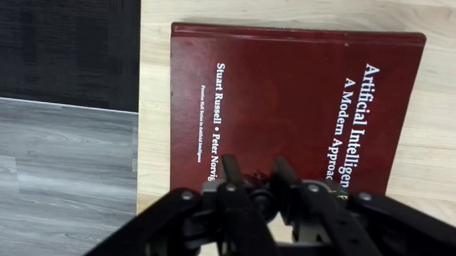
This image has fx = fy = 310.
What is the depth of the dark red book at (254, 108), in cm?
31.5
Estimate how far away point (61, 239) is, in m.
1.516
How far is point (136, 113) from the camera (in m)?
1.270
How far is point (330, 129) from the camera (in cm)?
32.3
